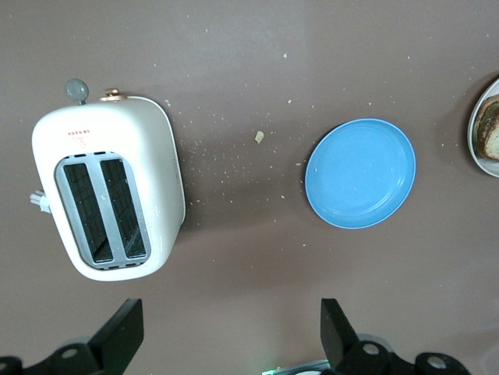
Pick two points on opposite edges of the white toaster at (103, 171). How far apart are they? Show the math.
Actual span ≈ 21.8 cm
Edges: (93, 103), (120, 280)
Span in pixels = sqrt((120 - 93)^2 + (280 - 103)^2) = 179 px
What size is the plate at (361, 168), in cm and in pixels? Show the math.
Actual span ≈ 19.5 cm
Edges: (306, 173), (415, 173)
Span in pixels = 415 - 306 = 109 px
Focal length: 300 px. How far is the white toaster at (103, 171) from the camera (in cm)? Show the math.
Depth = focal length * actual span / span in pixels = 300 * 21.8 / 179 = 36.5 cm
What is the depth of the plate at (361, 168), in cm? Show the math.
Depth = focal length * actual span / span in pixels = 300 * 19.5 / 109 = 53.7 cm
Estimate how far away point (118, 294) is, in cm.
58.3
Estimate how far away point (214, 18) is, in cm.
44.3
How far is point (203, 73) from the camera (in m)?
0.467
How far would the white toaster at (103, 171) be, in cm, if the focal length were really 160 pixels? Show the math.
Depth = focal length * actual span / span in pixels = 160 * 21.8 / 179 = 19.5 cm
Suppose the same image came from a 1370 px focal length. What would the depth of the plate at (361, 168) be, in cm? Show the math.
Depth = focal length * actual span / span in pixels = 1370 * 19.5 / 109 = 245.1 cm
